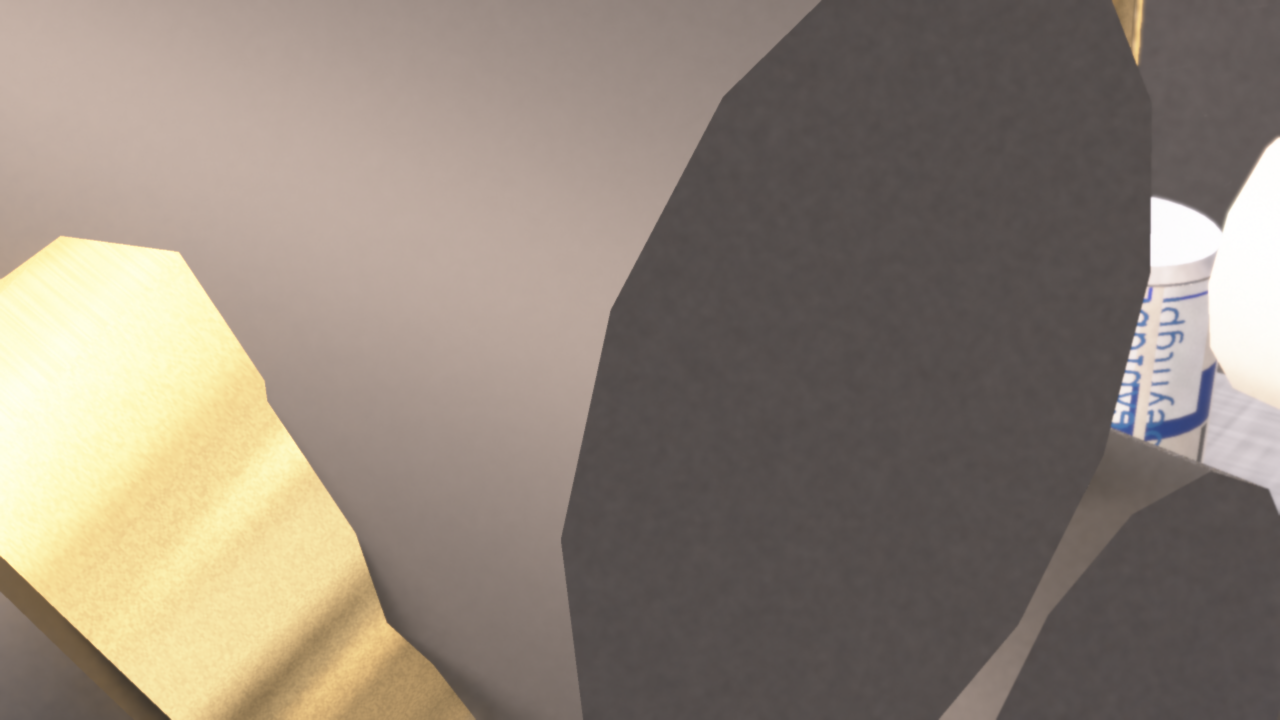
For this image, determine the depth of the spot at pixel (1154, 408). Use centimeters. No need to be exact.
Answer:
The depth is 90 cm.
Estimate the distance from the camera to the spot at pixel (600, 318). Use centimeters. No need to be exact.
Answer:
It's 31 cm away.
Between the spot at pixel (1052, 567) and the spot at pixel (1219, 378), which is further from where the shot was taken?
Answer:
The spot at pixel (1219, 378) is the farther one.
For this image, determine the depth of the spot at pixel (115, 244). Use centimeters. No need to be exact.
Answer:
Somewhere near 35 cm.
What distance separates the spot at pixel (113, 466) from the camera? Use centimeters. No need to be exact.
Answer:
34 cm from the camera.
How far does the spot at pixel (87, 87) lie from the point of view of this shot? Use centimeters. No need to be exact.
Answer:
The camera is 36 cm from the spot at pixel (87, 87).
